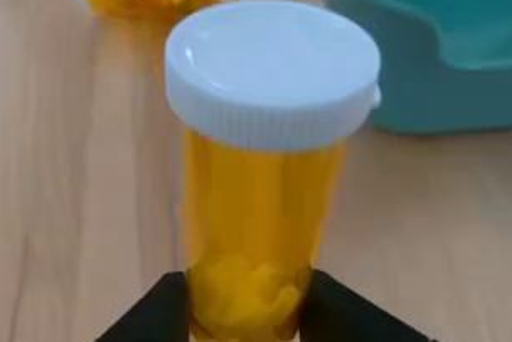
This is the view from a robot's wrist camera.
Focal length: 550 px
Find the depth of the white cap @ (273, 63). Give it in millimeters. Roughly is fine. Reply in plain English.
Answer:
I'd estimate 64 mm.
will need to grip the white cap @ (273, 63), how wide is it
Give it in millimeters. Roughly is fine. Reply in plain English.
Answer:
24 mm, roughly.
